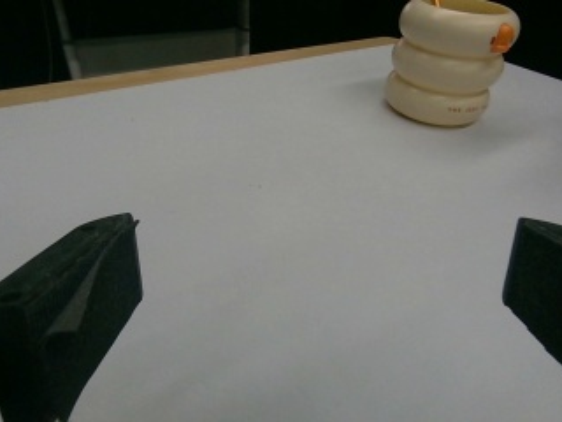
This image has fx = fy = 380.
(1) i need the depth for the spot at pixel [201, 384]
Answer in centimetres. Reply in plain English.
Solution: 16.1 cm.
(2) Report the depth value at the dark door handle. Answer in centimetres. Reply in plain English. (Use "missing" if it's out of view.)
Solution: missing
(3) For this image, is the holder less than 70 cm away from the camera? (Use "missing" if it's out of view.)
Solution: yes
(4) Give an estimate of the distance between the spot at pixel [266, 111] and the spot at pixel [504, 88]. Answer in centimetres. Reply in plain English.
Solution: About 31.1 cm.
